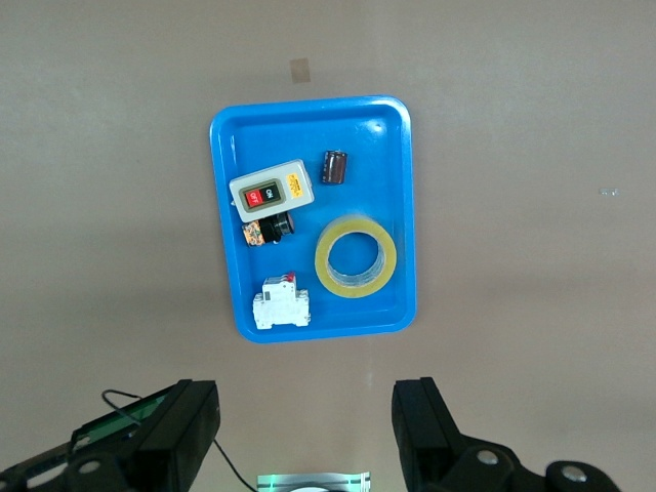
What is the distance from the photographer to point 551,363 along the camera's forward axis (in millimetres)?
645

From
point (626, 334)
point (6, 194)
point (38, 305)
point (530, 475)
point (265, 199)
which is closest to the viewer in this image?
point (530, 475)

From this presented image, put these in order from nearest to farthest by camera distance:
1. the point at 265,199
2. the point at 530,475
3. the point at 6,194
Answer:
the point at 530,475 < the point at 265,199 < the point at 6,194

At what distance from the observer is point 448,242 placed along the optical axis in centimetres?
59.0

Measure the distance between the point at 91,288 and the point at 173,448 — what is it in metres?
0.556

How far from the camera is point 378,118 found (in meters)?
0.541

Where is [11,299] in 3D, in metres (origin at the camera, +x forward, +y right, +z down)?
(0.584, -0.474, 0.073)

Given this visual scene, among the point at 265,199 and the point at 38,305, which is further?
the point at 38,305

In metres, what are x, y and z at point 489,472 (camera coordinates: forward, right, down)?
(0.099, 0.040, 0.056)

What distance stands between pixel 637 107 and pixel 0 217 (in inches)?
35.78

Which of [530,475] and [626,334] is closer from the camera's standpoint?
[530,475]

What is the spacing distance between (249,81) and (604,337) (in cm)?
67.0

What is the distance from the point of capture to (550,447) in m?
0.684

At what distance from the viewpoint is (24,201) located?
551mm

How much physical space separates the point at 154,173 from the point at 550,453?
0.793 metres

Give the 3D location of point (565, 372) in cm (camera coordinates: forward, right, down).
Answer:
(65.0, 38.6, 20.2)

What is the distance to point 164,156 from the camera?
1.788 feet

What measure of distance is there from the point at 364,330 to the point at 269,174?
263mm

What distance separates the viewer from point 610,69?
21.26 inches

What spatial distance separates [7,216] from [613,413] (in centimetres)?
100.1

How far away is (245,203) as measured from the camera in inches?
20.10

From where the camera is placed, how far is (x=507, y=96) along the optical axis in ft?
1.784

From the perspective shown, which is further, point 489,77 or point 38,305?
point 38,305
